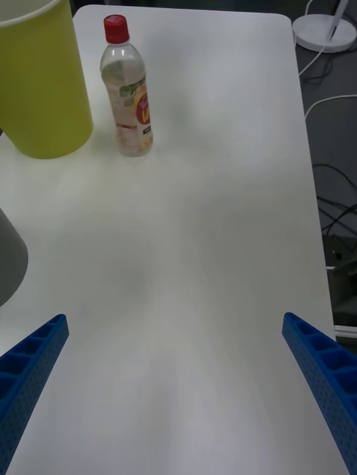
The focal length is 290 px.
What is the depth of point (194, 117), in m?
0.587
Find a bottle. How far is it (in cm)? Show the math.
Location: (129, 96)
Edges: (108, 16), (144, 154)
Apparent span = √((144 − 108)² + (154 − 16)²) = 143 px
Actual span ≈ 20.9 cm
Distance from the camera = focal length × actual span / apparent span = 290 × 20.9 / 143 = 42.4 cm
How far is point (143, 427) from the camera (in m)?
0.332
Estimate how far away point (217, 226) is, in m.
0.454
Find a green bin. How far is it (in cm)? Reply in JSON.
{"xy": [40, 82], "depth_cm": 41.6}
